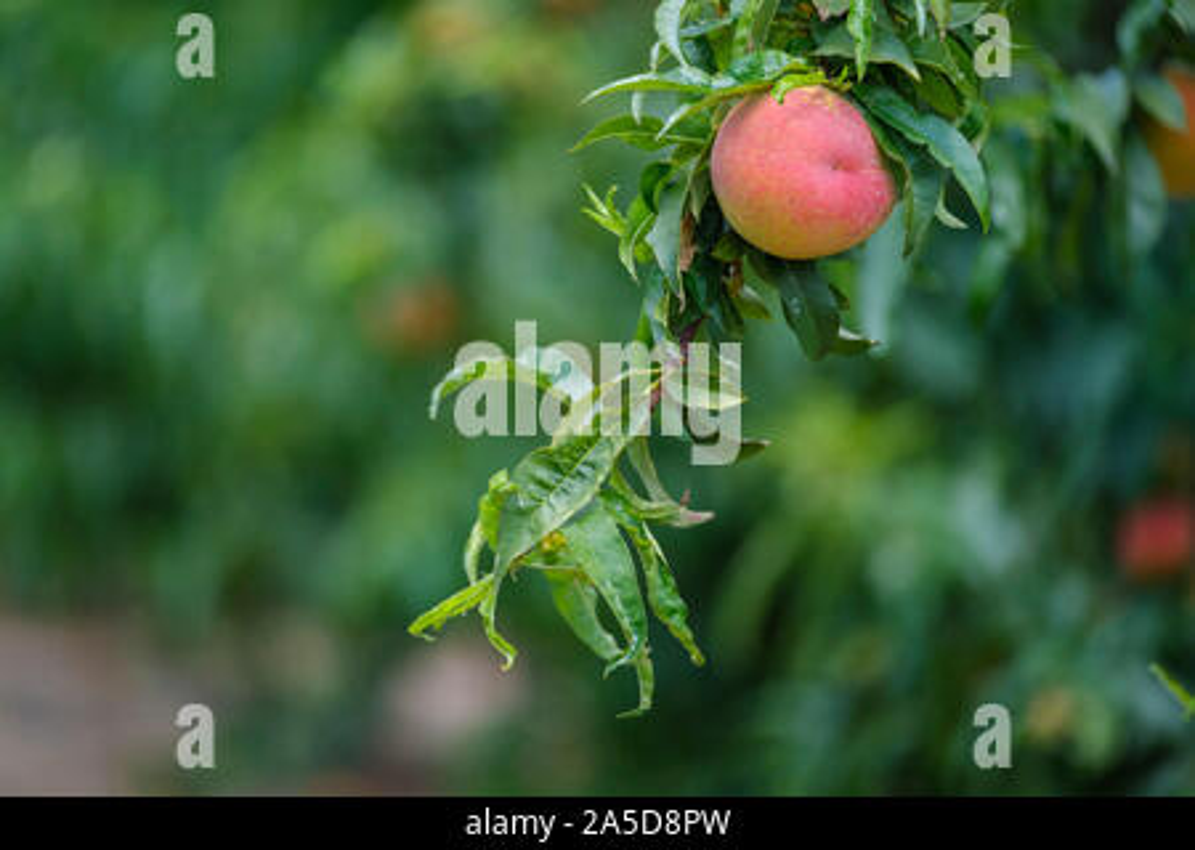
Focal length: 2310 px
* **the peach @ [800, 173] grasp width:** 7.4 centimetres
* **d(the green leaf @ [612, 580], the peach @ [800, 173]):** 17.8 centimetres
